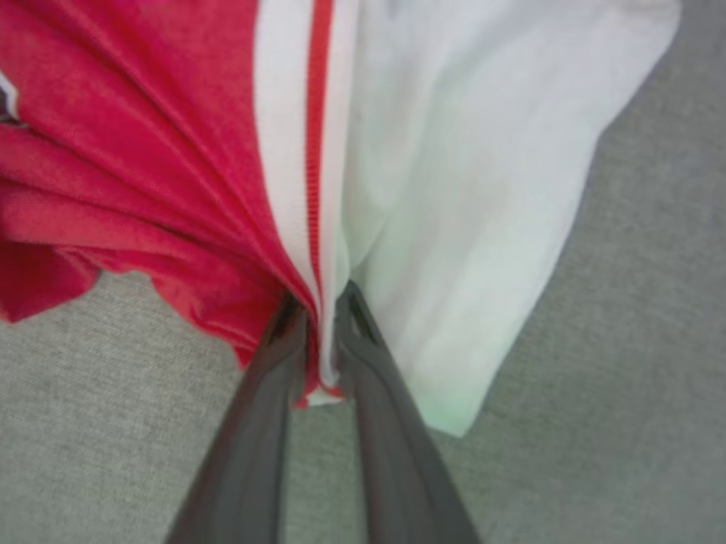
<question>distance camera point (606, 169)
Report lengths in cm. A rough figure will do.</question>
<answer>Approx. 11cm</answer>
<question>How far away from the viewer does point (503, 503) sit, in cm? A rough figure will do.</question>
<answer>Approx. 12cm</answer>
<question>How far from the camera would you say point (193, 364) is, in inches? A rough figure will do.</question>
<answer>Approx. 4in</answer>
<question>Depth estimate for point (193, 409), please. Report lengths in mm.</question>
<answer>Approx. 100mm</answer>
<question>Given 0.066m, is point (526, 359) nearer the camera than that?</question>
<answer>Nope</answer>
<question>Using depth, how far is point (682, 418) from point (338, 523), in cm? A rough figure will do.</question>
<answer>Approx. 12cm</answer>
